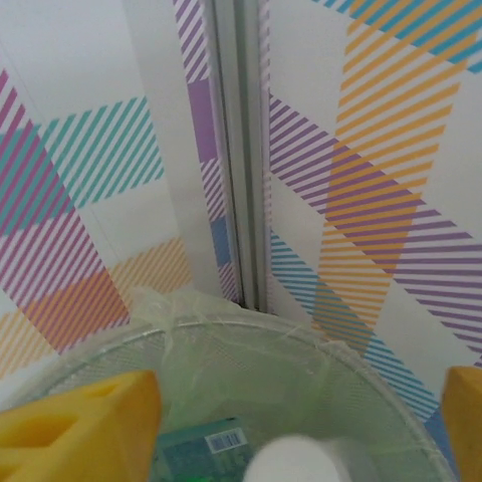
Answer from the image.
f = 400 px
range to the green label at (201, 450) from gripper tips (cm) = 25
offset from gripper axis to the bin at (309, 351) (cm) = 1 to the right; 10 down
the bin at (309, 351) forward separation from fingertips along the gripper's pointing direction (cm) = 12
